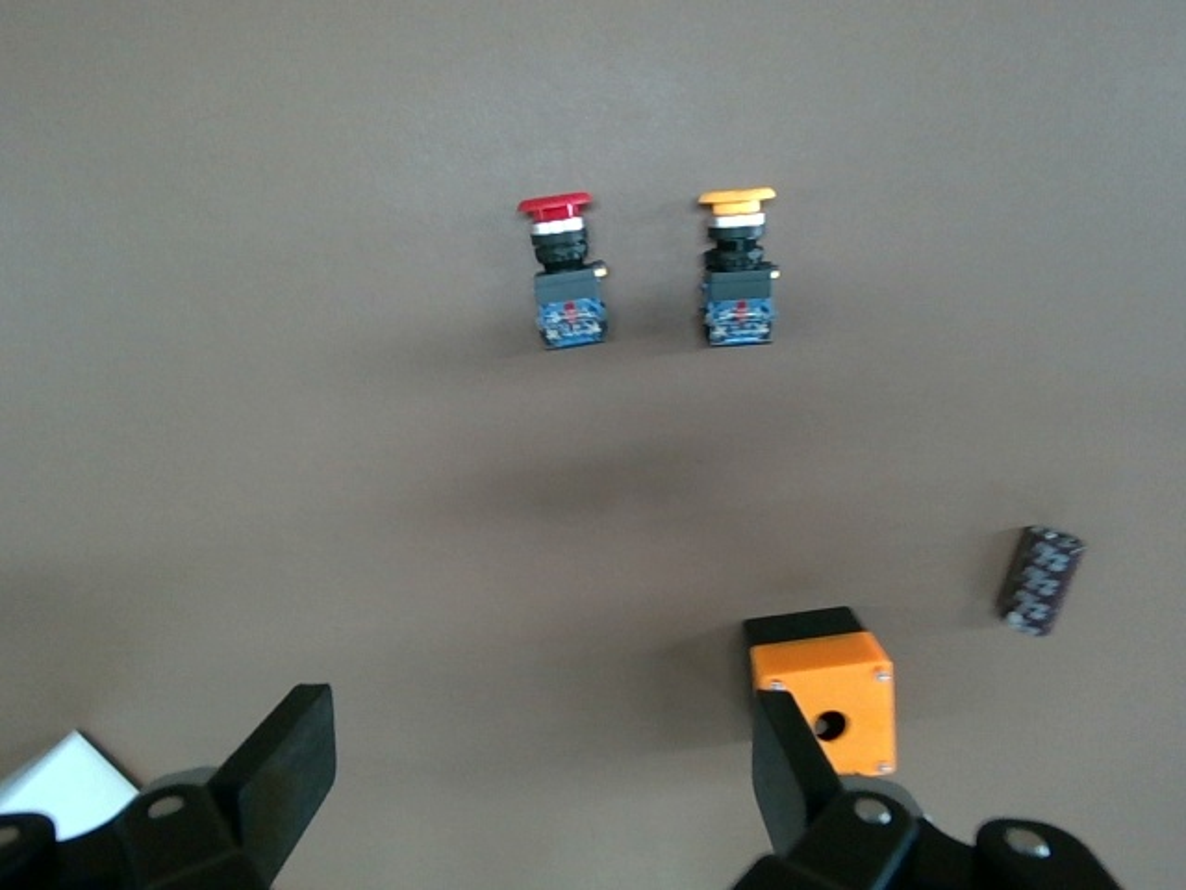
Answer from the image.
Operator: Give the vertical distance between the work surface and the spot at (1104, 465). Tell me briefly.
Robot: Its height is 0.000 meters.
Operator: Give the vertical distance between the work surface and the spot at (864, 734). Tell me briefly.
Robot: It's 0.061 meters up.
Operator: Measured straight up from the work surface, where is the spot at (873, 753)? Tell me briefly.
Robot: Its height is 0.062 meters.
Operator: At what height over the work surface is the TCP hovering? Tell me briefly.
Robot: I'd estimate 0.269 meters.
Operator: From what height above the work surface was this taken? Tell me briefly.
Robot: The camera is at 0.408 meters.
